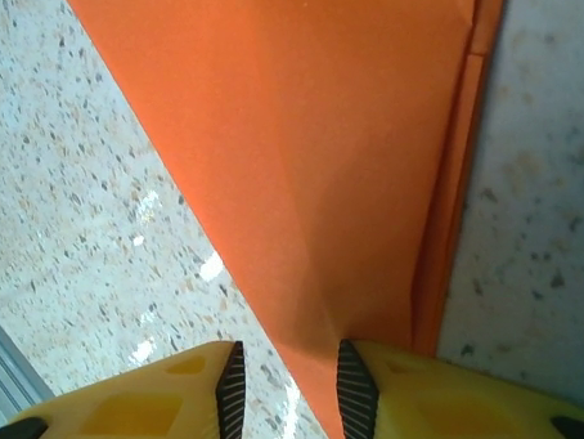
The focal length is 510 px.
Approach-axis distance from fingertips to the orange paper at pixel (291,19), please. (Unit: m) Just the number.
0.011
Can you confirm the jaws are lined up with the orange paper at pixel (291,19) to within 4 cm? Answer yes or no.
No.
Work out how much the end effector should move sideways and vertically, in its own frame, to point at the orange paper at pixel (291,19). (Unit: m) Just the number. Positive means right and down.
[-0.001, -0.060]
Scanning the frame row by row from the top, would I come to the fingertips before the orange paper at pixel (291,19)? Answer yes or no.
No.
